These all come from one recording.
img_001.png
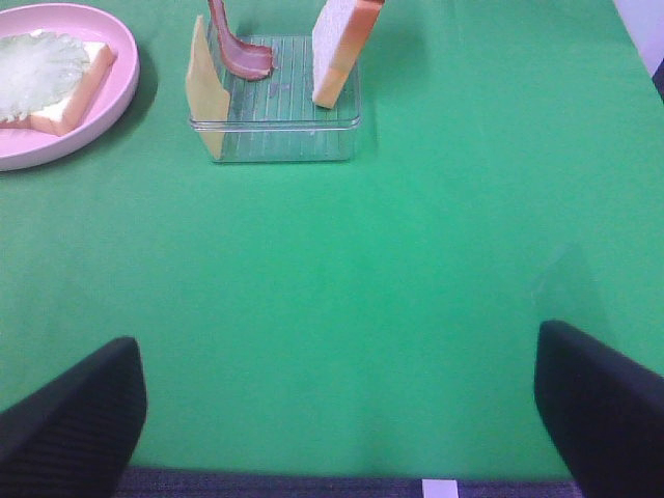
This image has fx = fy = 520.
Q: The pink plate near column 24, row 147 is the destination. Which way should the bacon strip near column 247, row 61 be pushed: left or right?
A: Left
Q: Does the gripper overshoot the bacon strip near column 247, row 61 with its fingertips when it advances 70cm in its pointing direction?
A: Yes
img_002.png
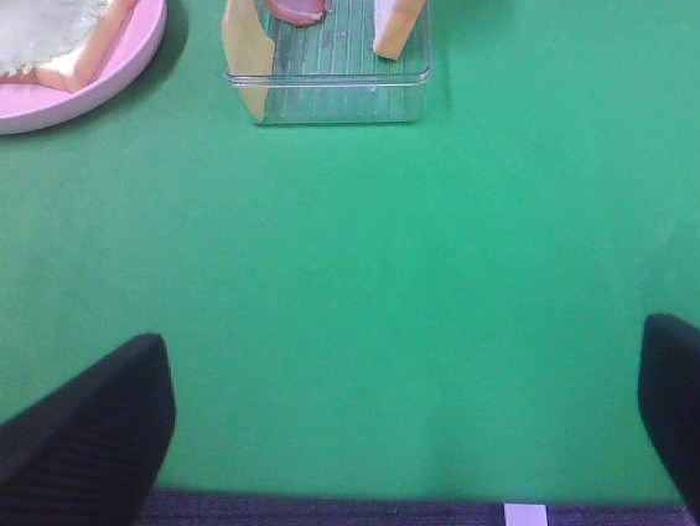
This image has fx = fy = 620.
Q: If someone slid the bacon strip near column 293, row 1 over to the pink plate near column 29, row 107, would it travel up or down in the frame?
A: Down
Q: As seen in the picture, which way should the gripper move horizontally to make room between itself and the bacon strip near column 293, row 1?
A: Right
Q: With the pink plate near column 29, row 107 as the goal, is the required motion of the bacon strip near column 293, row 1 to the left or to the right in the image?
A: Left
